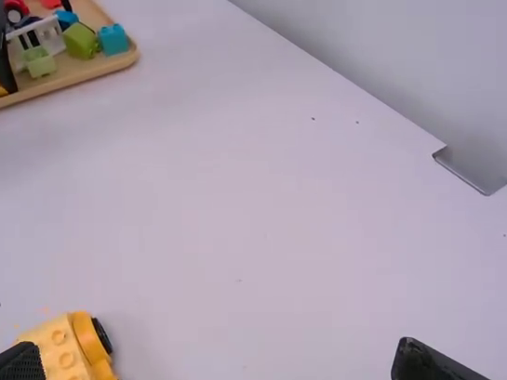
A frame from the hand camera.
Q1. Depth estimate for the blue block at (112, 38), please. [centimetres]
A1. about 46.9 cm

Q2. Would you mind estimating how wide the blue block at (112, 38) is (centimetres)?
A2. about 3.6 cm

